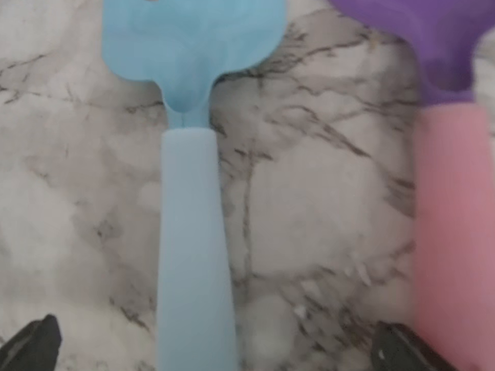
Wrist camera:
Before approaching the pale blue hand rake at (178, 40), how far must I move horizontally and vertically to be lined up, in centimetres? 1.2 cm to the left, 6.3 cm up
remaining end effector advance to the pale blue hand rake at (178, 40), in centimetres? 6.0 cm
I need to line up with the pink handle at (469, 319). How far sideways, in centimetres? 6.3 cm to the right
